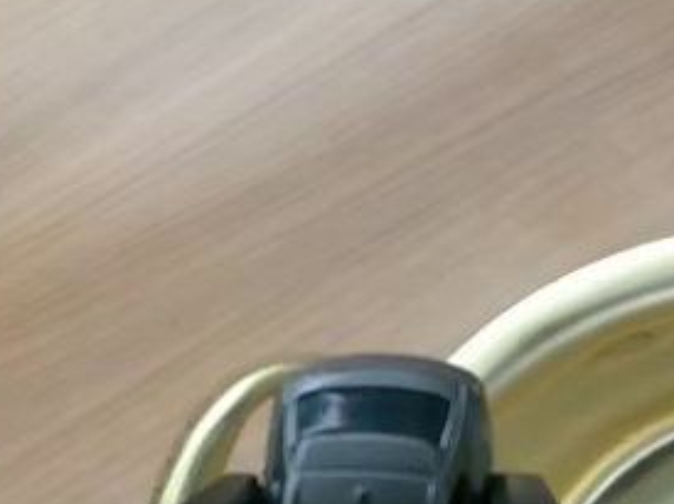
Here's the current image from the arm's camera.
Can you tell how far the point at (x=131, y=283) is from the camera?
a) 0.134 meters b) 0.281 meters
b) 0.281 meters
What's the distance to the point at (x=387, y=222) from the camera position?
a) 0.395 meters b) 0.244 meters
b) 0.244 meters
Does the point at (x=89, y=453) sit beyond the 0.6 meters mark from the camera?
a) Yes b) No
b) No
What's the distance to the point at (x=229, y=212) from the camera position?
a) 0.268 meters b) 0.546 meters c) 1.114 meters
a) 0.268 meters
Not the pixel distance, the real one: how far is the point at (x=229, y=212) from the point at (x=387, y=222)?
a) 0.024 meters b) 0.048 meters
b) 0.048 meters
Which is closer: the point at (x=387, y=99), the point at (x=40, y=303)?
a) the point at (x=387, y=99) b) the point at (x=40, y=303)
a) the point at (x=387, y=99)
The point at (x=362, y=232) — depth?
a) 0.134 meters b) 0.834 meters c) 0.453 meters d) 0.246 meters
d) 0.246 meters
